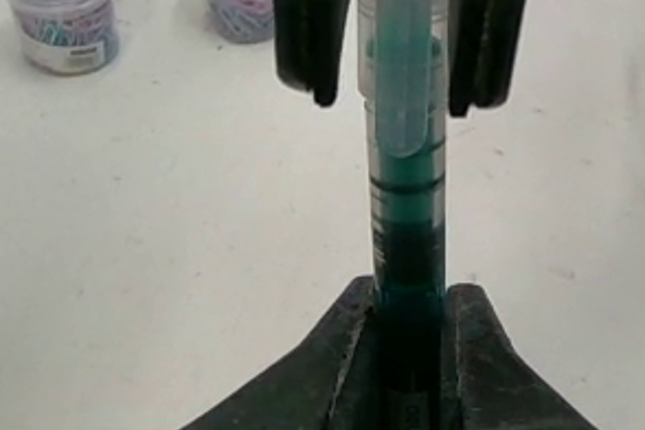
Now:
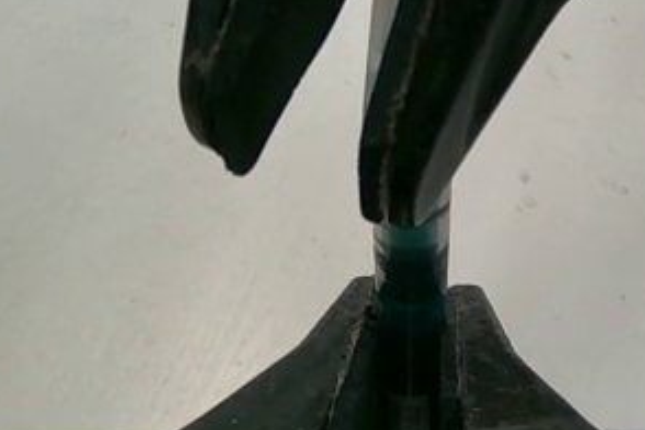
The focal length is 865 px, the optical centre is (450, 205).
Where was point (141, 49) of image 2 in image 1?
[90, 207]
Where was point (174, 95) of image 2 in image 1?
[126, 246]
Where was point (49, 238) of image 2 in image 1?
[17, 405]
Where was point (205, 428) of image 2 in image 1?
on the gripper
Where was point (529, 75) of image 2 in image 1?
[466, 177]
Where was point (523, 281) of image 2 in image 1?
hidden
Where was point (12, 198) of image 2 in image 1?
out of view
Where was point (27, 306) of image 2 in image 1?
out of view
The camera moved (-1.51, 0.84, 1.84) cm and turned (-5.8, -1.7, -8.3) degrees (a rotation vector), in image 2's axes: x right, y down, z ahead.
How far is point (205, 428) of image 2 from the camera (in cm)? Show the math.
Match in image 1: it moves with the camera, so can't triangulate
Depth ≈ 8.4 cm
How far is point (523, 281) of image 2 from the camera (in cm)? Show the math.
Match in image 1: hidden, so can't triangulate
Depth ≈ 42.1 cm
